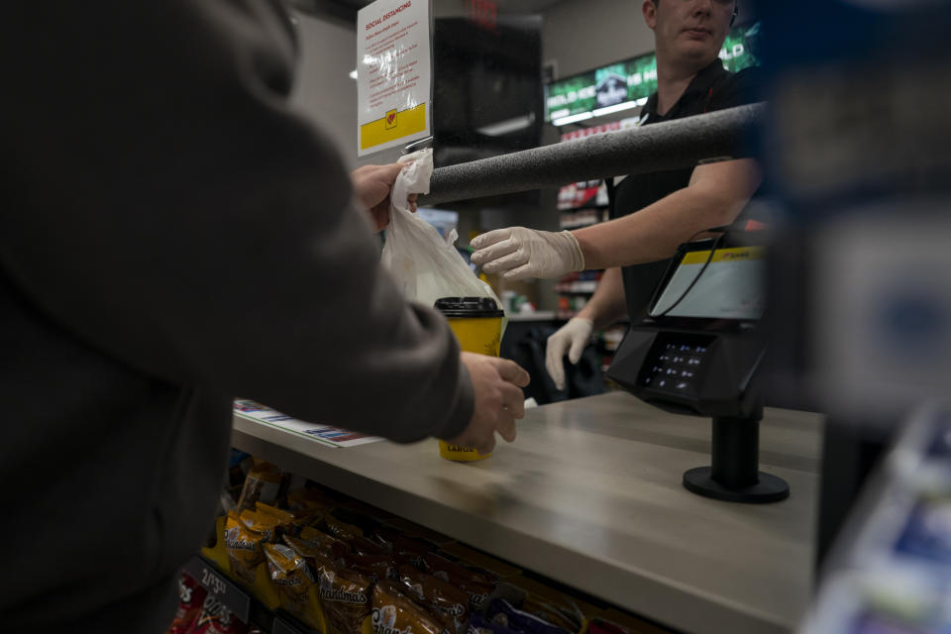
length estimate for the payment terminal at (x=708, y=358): 24.5 centimetres.
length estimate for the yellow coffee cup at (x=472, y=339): 18.6 centimetres.
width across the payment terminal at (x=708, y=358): 15.0 centimetres.
